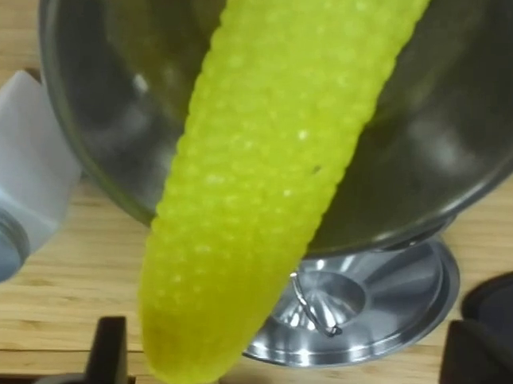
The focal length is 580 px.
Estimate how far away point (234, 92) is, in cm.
13.3
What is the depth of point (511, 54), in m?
0.138
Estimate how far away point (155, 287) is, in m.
0.155
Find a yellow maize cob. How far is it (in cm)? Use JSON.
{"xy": [312, 33], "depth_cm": 12.4}
